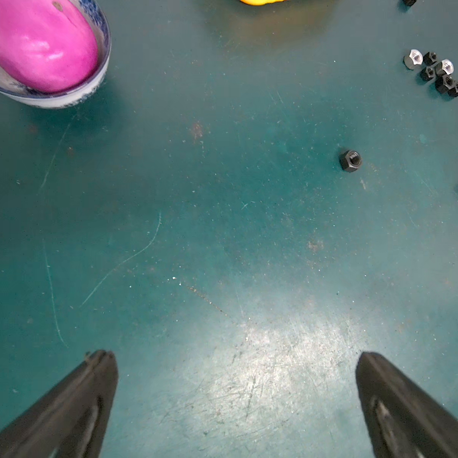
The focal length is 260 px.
On the wrist cam picture, the pink ball is away from where the fingers aim, vertically, by 12 cm up.
